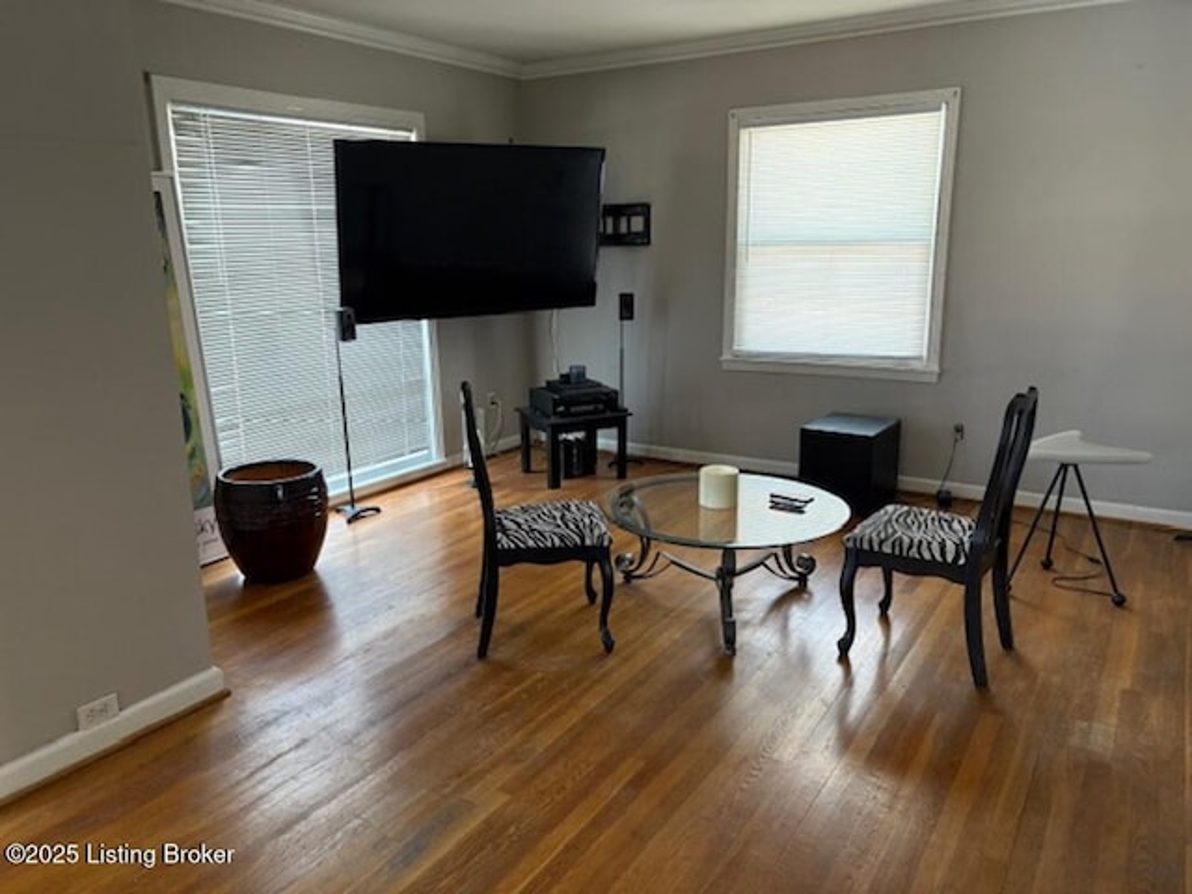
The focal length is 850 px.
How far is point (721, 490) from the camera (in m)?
3.303
